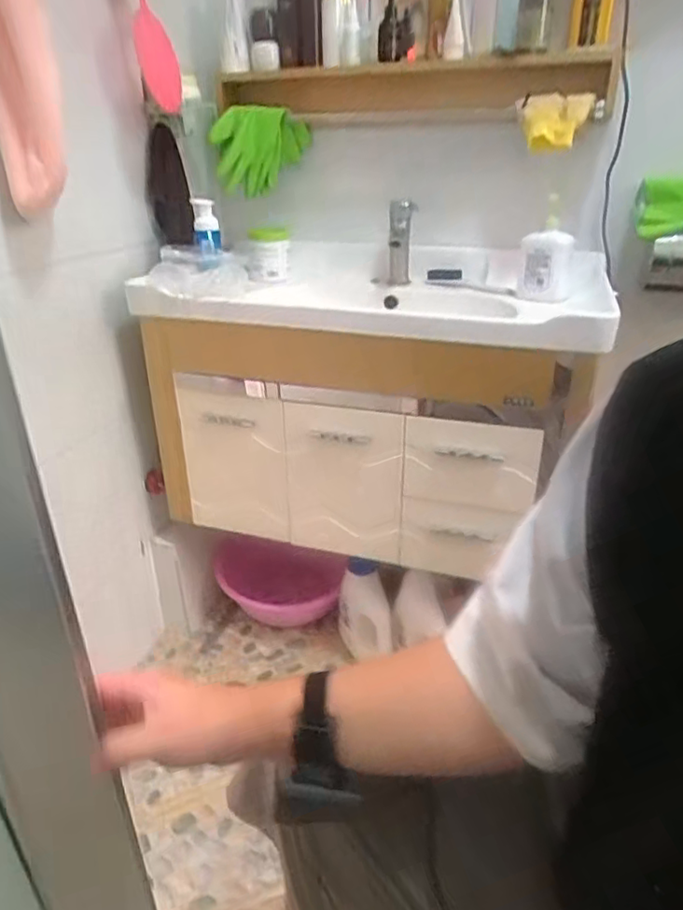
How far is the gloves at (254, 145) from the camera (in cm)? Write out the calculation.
Endpoints: (208, 139), (311, 139)
Real size: about 20.7 cm
Apparent size = 311 - 208 = 103 px
Focal length: about 600 px
Depth = focal length * real size / apparent size = 600 * 20.7 / 103 = 120.6 cm
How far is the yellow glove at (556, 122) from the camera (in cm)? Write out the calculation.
Endpoints: (517, 105), (594, 105)
Real size: about 13.0 cm
Apparent size = 594 - 517 = 77 px
Depth = focal length * real size / apparent size = 600 * 13.0 / 77 = 101.3 cm
